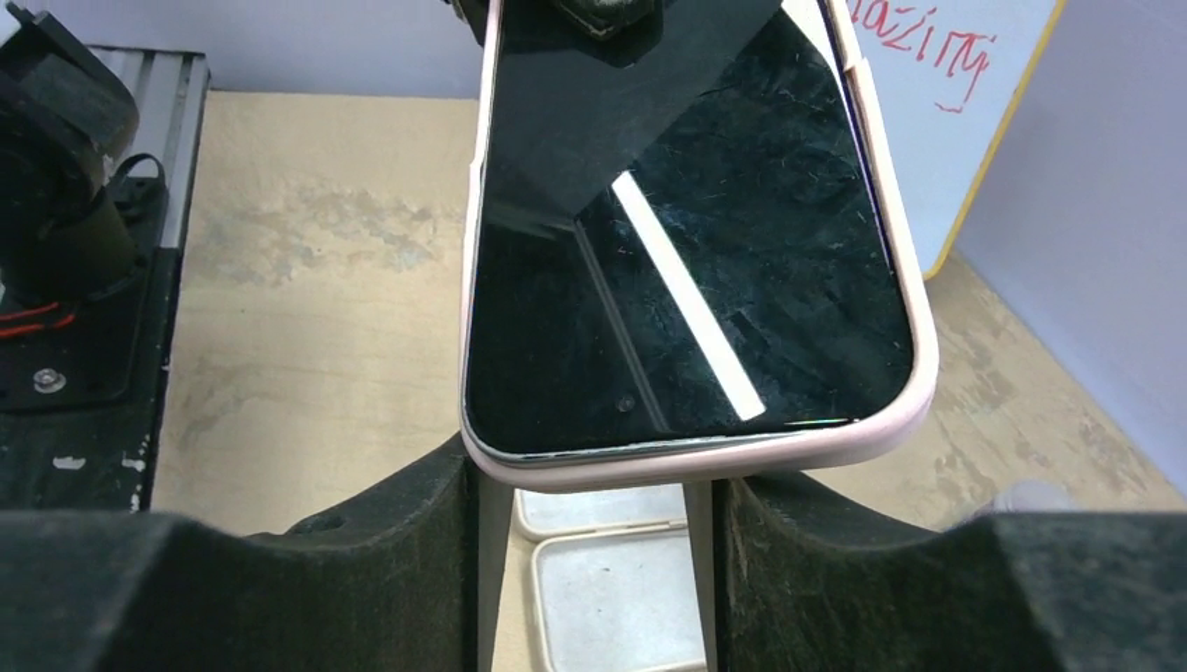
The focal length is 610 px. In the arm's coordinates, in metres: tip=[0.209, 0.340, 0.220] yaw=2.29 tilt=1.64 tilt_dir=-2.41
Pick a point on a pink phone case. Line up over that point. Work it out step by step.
Pink phone case: pixel (718, 458)
Going straight down, the gripper lands at: (598, 407)
Offset right in the image ~ 0.008 m
Offset up in the image ~ -0.044 m
Image right, in the arm's axes = (cos(yaw), sin(yaw)) = (cos(2.29), sin(2.29)) = (-0.659, 0.752)
Image up, in the arm's axes = (-sin(yaw), cos(yaw)) = (-0.752, -0.659)
Move = offset right * image right + offset up * image up = 0.008 * (-0.659, 0.752) + (-0.044) * (-0.752, -0.659) = (0.028, 0.035) m
New position = tip + move = (0.209, 0.340) + (0.028, 0.035) = (0.237, 0.375) m
Length of the move = sqrt(0.028**2 + 0.035**2) = 0.045 m
Lined up to begin with (within 0.02 m)? 0.045 >= 0.02, so no
